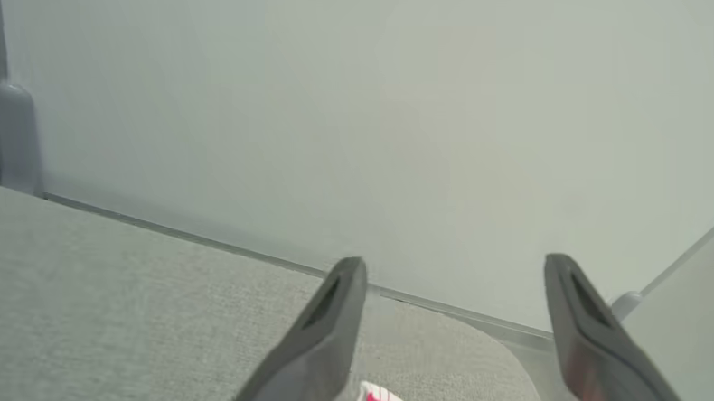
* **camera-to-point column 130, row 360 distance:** 25.4 cm
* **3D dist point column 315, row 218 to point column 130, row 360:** 43.0 cm
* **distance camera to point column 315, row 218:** 67.5 cm
